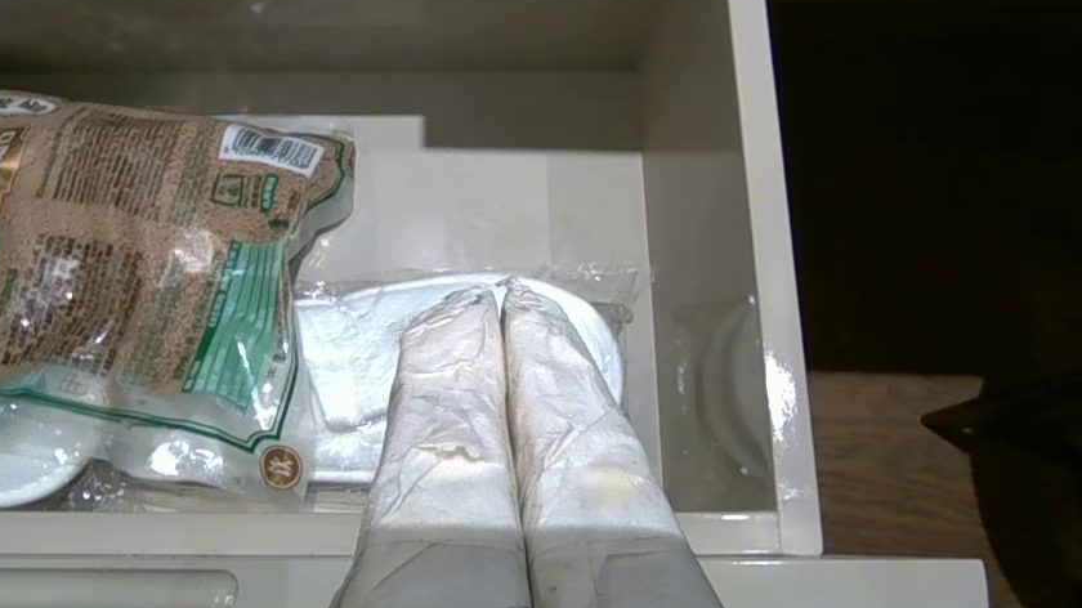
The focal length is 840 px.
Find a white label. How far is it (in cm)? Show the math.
Pixel: (253, 146)
Edge pixels: (221, 140), (318, 160)
Size in the image = sqrt((318 - 221)^2 + (160 - 140)^2) = 99 px
Physical size: about 5.3 cm
Depth = focal length * physical size / size in the image = 840 * 5.3 / 99 = 45.0 cm
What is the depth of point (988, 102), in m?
0.935
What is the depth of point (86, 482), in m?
0.400
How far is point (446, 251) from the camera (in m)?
0.473
